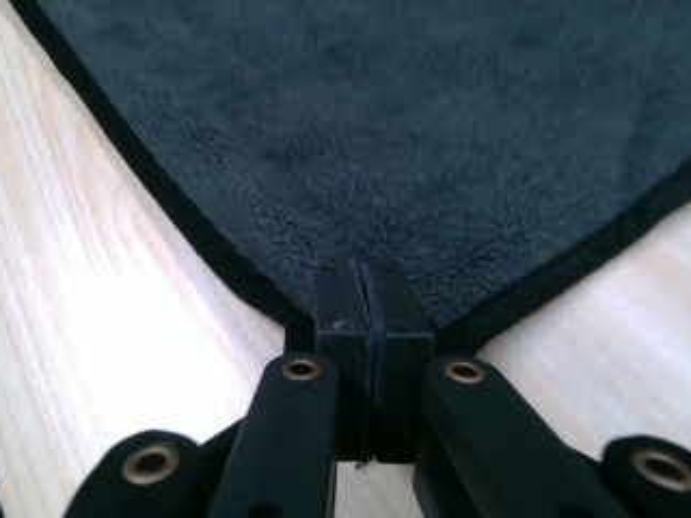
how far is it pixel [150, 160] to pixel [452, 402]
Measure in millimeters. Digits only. 137
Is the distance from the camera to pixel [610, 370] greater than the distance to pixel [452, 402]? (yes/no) yes
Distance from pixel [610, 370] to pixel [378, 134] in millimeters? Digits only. 96
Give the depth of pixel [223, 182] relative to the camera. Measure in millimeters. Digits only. 152
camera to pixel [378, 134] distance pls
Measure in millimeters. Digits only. 158
